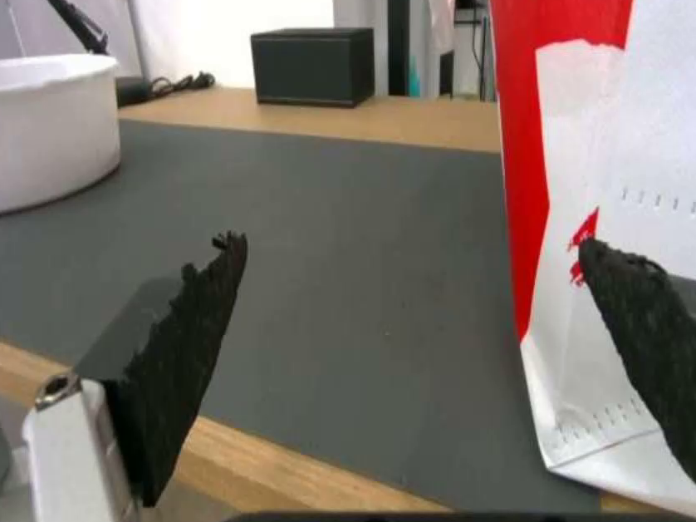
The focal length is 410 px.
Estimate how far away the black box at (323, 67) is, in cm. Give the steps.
Actual size ~ 22.8 cm
Edge pixels: (253, 67), (374, 67)
Size in the image = 374 - 253 = 121 px
Depth = focal length * actual size / size in the image = 410 * 22.8 / 121 = 77.3 cm
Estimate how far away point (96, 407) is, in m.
0.069
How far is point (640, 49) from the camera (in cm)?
13.5
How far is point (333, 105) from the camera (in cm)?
74.0
